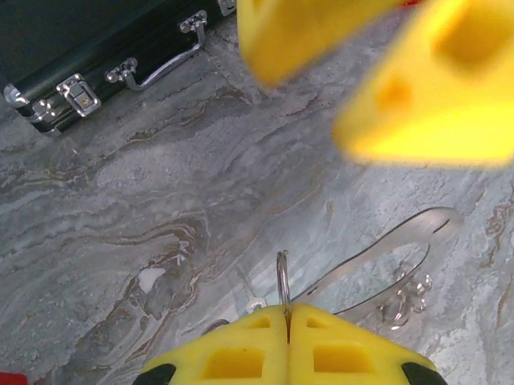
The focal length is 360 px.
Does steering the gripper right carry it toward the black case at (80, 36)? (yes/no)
No.
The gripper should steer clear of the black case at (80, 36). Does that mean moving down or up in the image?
Down.
